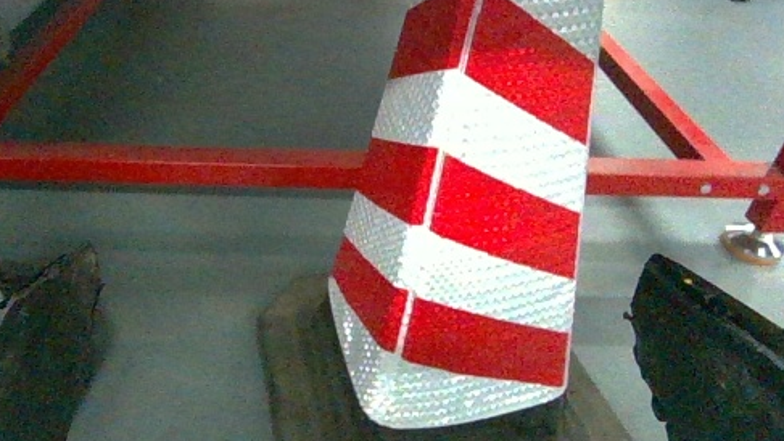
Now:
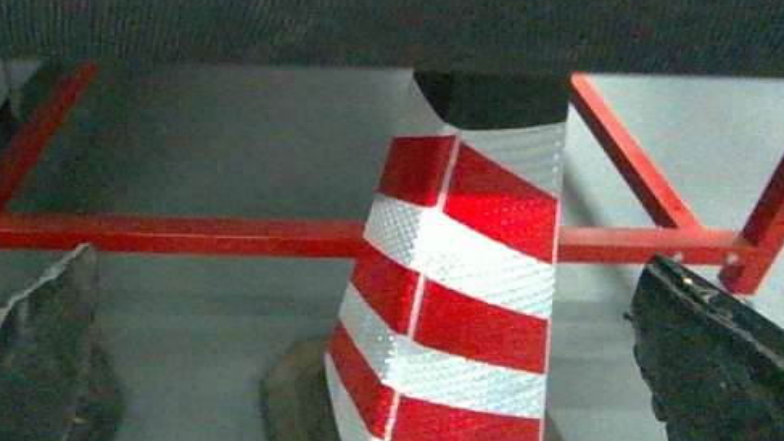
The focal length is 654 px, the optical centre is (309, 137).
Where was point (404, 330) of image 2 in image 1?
[420, 220]
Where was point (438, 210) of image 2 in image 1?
[460, 71]
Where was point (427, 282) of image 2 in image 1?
[446, 159]
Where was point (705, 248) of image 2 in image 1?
[734, 180]
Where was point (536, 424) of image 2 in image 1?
[563, 339]
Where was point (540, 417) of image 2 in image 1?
[567, 332]
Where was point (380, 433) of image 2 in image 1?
[391, 346]
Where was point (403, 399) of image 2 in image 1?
[417, 303]
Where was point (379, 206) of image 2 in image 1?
[389, 95]
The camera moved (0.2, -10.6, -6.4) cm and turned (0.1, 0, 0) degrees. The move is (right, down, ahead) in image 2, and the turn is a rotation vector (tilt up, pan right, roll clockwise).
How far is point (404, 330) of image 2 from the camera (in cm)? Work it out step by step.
Match in image 1: (420, 220)
Lens distortion: small
Corrected for the turn = (420, 220) rotated by (-0.1, 0, 0) degrees = (420, 221)
Disparity in y = 221 - 330 = -109 px
Pixels from centre = 221 - 137 = 84 px
Depth = (focal length · move down - pixels from centre · move ahead) / disparity = (654 · (-10.6) - 84 · (-6.4)) / (-109) = (-6932.4 - (-537.6)) / (-109) = -6394.8 / (-109) = 58.7 cm
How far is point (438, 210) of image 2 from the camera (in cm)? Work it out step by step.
Match in image 1: (460, 71)
Lens distortion: small
Corrected for the turn = (460, 71) rotated by (-0.1, 0, 0) degrees = (460, 72)
Disparity in y = 72 - 210 = -138 px
Pixels from centre = 72 - 137 = -65 px
Depth = (focal length · move down - pixels from centre · move ahead) / disparity = (654 · (-10.6) - (-65) · (-6.4)) / (-138) = (-6932.4 - 416) / (-138) = -7348.4 / (-138) = 53.2 cm
